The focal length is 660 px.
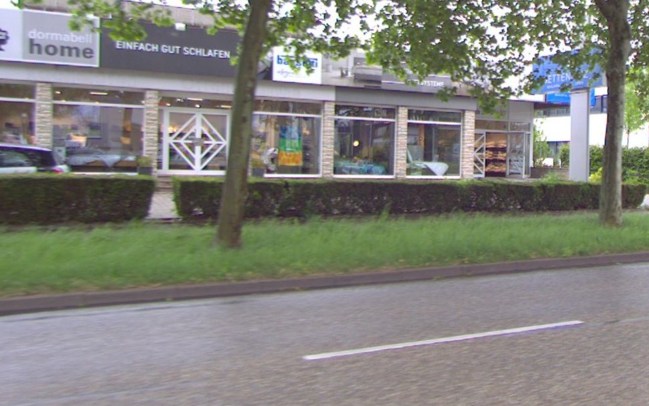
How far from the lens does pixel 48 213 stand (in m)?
13.7

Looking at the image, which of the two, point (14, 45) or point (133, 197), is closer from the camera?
point (133, 197)

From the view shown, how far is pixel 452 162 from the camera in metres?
26.5

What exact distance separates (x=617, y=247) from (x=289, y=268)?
5.86 meters

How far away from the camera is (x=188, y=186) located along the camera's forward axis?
569 inches

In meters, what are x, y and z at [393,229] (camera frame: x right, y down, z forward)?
(1.23, 0.46, 11.63)

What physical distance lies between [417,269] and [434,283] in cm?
33

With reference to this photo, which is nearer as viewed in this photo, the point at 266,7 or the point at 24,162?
the point at 266,7

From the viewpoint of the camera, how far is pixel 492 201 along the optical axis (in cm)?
1699

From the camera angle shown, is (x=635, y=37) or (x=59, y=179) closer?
(x=59, y=179)

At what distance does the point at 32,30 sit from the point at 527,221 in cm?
1574

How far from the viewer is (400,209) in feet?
52.7

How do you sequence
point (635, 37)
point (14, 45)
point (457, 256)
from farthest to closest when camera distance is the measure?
point (14, 45), point (635, 37), point (457, 256)

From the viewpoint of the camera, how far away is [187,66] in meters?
22.3

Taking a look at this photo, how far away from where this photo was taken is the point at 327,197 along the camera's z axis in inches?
616

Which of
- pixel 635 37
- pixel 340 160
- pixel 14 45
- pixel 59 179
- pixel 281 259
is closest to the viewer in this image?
pixel 281 259

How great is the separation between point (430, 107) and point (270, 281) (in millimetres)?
20983

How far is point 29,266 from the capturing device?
853 cm

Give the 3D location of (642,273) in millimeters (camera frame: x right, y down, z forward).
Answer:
(4545, 996, 8869)

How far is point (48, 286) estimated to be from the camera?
26.8ft

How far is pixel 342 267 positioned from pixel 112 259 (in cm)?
291

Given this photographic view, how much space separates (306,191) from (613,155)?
6.86 meters

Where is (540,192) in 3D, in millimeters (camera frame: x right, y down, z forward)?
(6006, -254, 17575)
